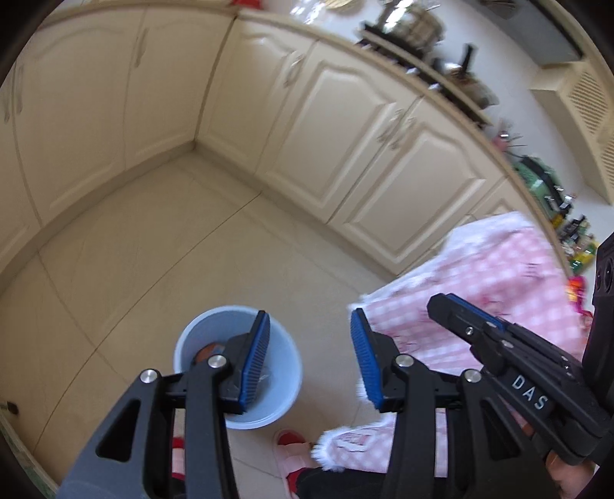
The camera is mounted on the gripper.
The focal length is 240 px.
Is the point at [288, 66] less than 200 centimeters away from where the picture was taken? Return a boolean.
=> true
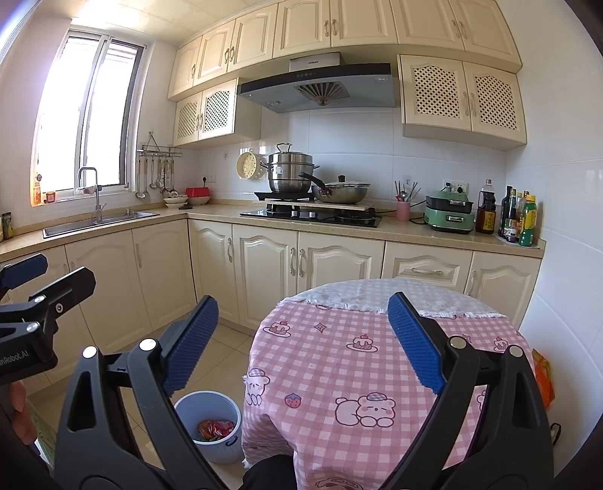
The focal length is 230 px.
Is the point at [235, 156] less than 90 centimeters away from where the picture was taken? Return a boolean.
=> false
